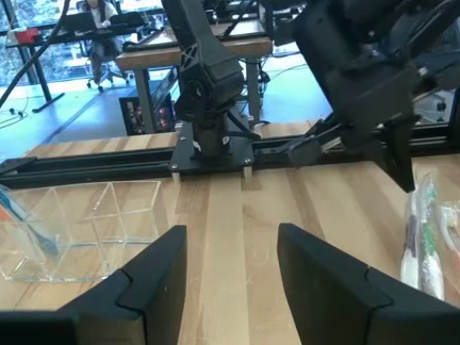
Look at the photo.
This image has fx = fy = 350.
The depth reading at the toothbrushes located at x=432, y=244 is 33.7 cm.
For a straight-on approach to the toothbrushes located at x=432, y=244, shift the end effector 21.4 cm to the right and 12.5 cm down.
